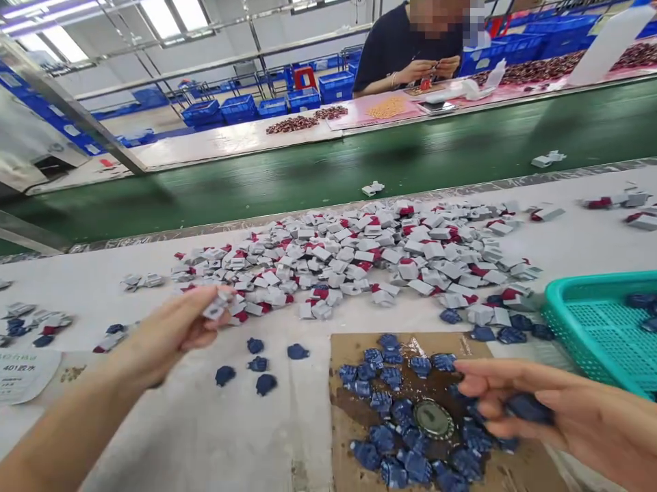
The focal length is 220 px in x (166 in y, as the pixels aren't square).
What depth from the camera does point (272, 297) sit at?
25.8cm

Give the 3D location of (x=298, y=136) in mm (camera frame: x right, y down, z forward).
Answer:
(-100, -470, 705)

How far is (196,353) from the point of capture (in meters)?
0.25

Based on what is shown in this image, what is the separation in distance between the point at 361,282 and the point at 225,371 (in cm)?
20.6

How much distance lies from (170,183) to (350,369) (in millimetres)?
768

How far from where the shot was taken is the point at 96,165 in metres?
0.83

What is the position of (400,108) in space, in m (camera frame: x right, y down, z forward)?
(0.235, -0.609, 0.762)

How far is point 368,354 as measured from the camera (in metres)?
0.22

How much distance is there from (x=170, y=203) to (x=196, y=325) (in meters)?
0.59

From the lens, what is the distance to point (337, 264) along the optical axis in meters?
0.29

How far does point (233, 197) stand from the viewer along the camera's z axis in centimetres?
56.7

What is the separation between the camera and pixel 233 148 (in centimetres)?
73.3

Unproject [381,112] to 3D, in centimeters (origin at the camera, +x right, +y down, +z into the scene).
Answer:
(17.2, -58.5, 74.9)

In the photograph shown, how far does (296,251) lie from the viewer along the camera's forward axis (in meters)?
0.28

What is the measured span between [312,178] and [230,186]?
0.23 metres

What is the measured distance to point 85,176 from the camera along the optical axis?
75.7 centimetres

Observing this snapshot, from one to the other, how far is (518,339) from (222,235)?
1.438ft

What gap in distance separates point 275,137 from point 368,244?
71.0 cm
